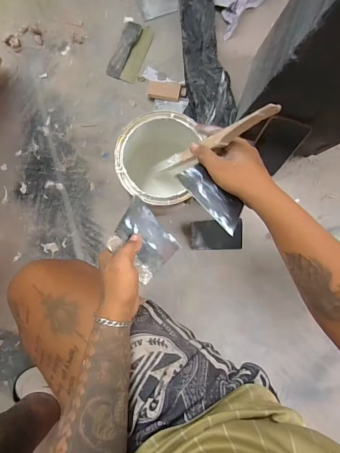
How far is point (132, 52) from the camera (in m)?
0.716
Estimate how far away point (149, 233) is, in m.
0.438
